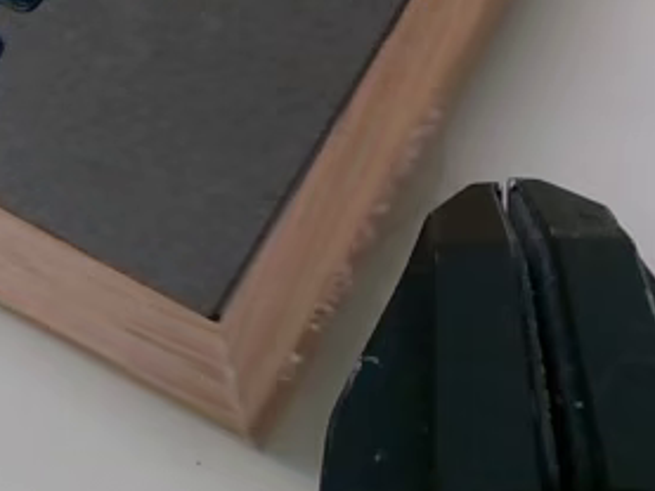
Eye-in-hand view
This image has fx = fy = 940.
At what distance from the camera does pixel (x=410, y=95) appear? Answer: 10.8 centimeters
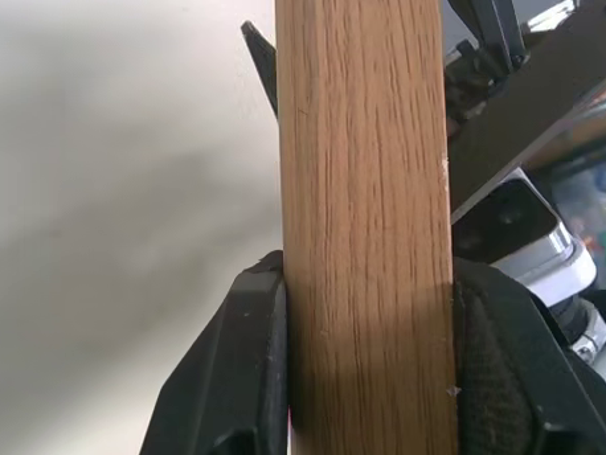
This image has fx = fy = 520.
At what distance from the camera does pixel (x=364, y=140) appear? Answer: 8.2 centimeters
